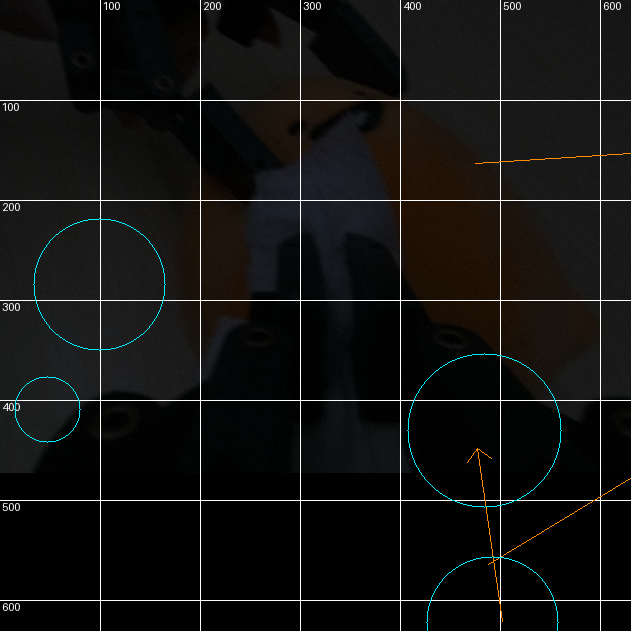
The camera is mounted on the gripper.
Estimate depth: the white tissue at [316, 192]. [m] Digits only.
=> 0.105
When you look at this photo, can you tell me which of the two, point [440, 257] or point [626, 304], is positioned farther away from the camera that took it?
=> point [626, 304]
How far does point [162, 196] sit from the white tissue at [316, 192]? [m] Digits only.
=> 0.151
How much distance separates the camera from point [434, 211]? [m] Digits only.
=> 0.102
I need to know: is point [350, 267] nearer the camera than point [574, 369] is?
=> Yes
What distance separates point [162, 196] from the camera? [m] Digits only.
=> 0.230
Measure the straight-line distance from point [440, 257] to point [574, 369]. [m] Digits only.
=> 0.145
